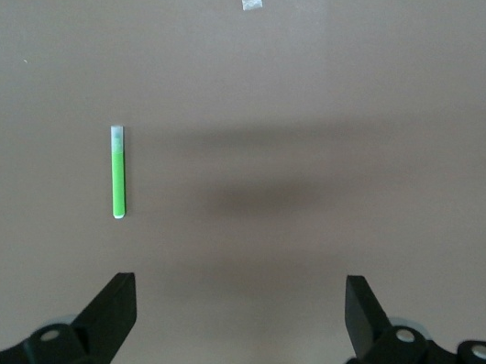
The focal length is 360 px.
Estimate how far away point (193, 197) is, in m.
0.52
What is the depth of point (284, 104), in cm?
47.6
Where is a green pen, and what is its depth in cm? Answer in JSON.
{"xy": [117, 135], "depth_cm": 48.9}
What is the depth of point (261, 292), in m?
0.55
